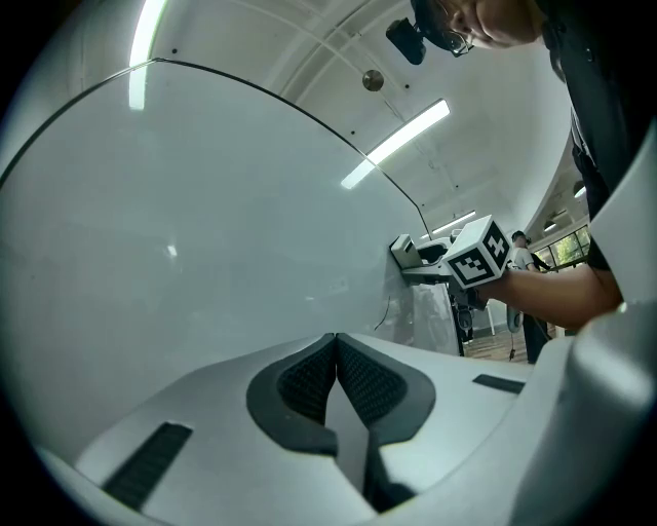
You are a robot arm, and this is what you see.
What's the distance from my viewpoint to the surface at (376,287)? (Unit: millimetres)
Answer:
254
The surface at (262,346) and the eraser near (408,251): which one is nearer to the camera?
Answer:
surface at (262,346)
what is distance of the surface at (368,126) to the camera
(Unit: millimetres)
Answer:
1856
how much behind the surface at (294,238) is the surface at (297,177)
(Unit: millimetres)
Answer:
43
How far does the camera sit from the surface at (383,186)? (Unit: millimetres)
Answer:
498
